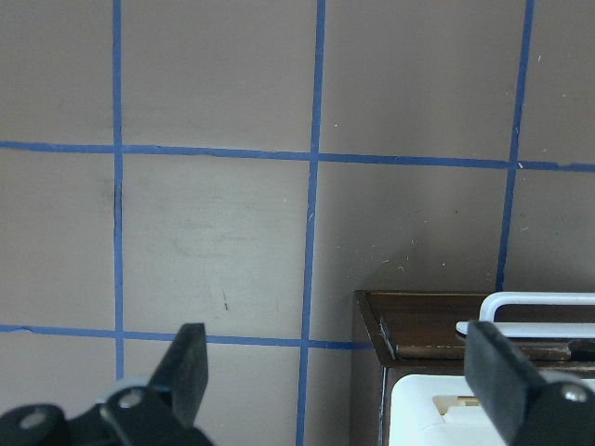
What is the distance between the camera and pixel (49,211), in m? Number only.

0.542

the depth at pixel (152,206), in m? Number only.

0.539

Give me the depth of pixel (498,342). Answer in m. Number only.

0.124

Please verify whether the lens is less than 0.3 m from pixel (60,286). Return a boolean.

false

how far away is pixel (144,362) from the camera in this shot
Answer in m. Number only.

0.564

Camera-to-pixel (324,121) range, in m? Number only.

0.523

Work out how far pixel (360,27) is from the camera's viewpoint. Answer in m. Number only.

0.508

